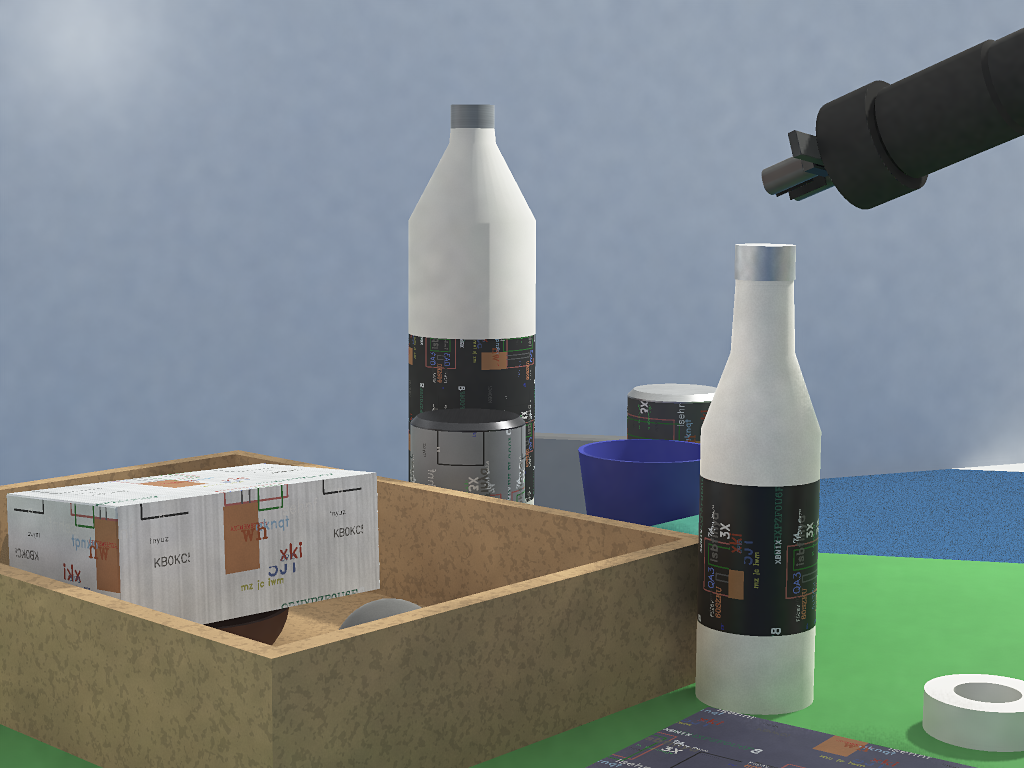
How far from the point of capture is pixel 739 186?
191.46 inches

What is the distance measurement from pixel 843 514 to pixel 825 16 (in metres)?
1.49

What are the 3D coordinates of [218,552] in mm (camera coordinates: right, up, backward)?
(-145, -83, -818)

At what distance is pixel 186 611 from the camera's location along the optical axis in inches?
31.66

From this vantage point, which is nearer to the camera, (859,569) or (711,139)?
(859,569)

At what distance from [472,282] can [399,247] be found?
11.158ft

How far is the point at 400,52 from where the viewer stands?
441.6 cm

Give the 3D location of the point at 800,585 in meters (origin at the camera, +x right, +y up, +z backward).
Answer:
(0.143, -0.100, -0.821)

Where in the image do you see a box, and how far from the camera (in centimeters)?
(206, 538), 81.2 centimeters

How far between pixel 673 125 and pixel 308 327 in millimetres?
1215

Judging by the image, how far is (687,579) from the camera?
860 millimetres

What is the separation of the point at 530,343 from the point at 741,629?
0.36 m

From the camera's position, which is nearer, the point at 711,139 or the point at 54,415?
the point at 54,415

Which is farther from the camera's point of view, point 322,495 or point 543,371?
point 543,371

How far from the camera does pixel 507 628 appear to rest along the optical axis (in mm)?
759

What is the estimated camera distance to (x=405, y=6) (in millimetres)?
4406

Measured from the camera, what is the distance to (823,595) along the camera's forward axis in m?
1.06

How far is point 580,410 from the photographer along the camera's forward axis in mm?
4749
